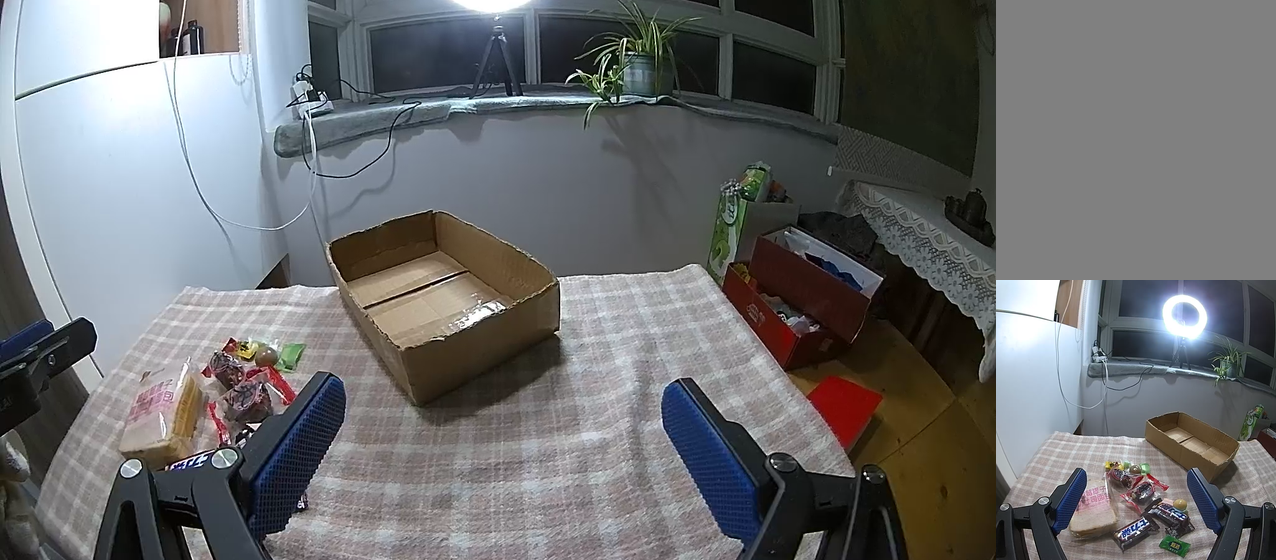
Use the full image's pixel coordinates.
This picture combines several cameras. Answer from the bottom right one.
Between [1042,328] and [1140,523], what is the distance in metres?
0.55

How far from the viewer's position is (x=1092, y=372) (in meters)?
0.76

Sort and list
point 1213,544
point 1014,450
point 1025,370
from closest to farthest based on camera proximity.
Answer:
point 1213,544
point 1014,450
point 1025,370

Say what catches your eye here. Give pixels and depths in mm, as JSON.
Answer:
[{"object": "empty cardboard box", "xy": [1191, 441], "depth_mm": 471}, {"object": "green candy", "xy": [1174, 546], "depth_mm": 169}, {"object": "wrapped sandwich", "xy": [1094, 508], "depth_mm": 208}, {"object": "checked tablecloth", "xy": [1081, 452], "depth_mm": 388}]

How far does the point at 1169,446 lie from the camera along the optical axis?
1.266ft

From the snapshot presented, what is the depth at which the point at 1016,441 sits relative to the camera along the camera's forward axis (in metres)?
0.29

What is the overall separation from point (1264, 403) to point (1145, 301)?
4.656 feet

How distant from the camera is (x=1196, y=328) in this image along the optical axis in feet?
2.37

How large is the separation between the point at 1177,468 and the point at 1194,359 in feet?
4.68

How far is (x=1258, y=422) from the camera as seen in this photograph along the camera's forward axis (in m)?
0.79

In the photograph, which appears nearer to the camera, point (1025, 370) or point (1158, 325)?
point (1025, 370)

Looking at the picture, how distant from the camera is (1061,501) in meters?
0.07

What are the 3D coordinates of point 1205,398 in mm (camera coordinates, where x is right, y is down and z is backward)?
(416, -136, -835)

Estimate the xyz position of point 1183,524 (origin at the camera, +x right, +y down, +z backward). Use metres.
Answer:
(0.081, 0.174, -0.202)

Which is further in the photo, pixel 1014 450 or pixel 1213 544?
pixel 1014 450

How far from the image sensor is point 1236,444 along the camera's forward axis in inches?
14.57

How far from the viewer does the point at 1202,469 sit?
307 mm

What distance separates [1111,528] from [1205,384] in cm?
84.6
